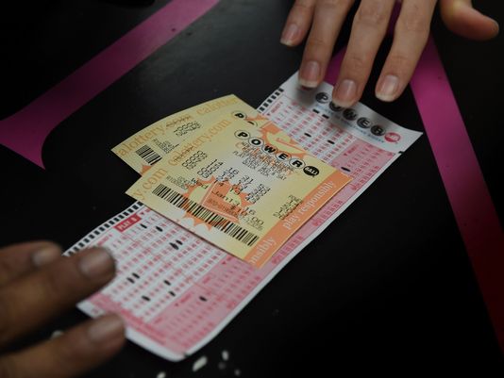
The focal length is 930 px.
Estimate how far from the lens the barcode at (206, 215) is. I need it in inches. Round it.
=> 19
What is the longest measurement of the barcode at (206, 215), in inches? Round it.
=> 2
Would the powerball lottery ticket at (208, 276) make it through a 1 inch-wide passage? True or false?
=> false
